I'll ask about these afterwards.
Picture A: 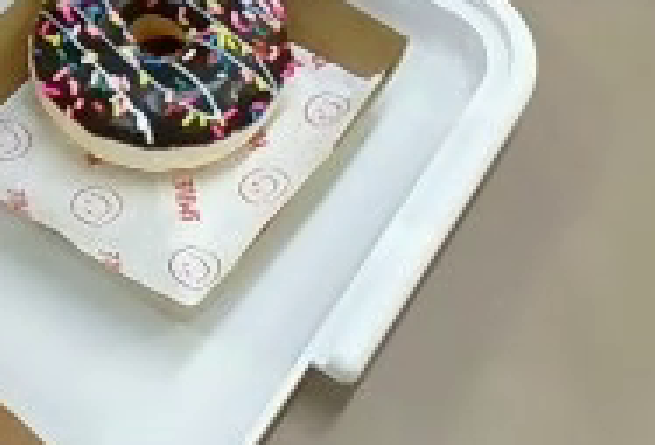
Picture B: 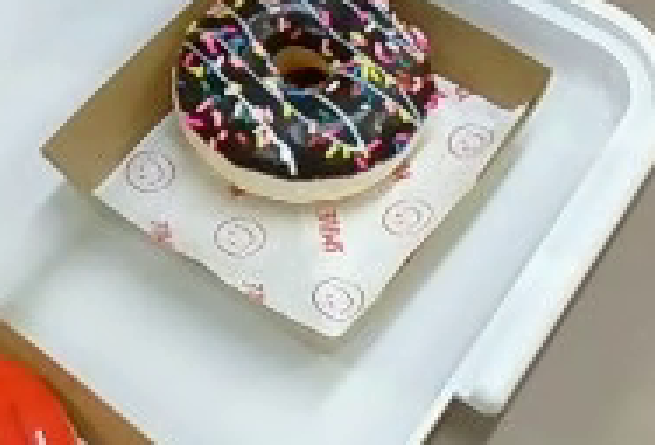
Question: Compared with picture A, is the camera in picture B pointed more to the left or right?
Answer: Left.

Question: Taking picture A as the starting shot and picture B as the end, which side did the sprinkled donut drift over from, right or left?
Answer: Left.

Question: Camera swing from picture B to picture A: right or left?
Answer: Right.

